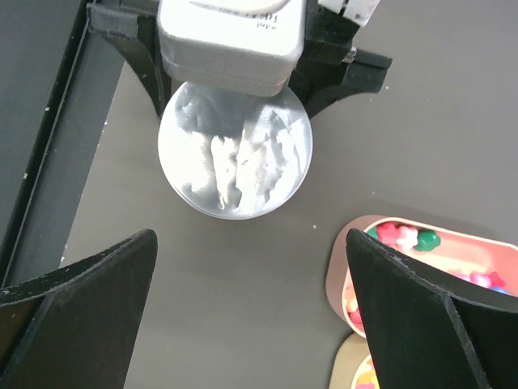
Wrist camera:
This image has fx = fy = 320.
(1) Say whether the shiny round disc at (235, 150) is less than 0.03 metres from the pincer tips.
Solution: No.
